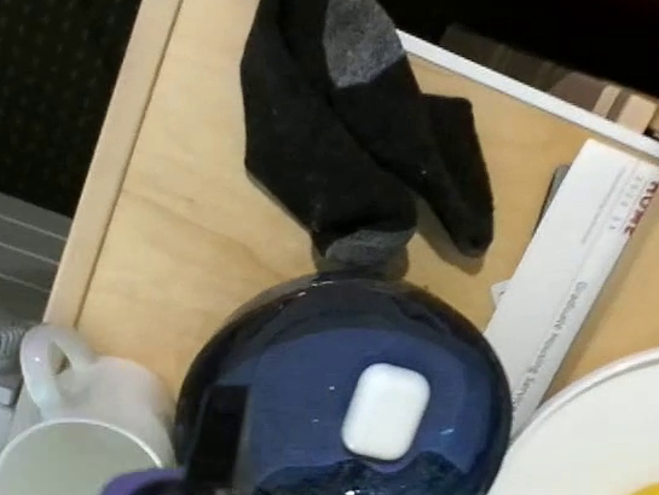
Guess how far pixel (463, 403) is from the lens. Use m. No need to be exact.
0.53
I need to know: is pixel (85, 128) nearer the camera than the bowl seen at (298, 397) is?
No
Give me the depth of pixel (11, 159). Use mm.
1189
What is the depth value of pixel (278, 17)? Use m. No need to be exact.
0.45
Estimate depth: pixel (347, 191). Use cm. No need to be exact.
47
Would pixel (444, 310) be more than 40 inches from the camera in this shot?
No
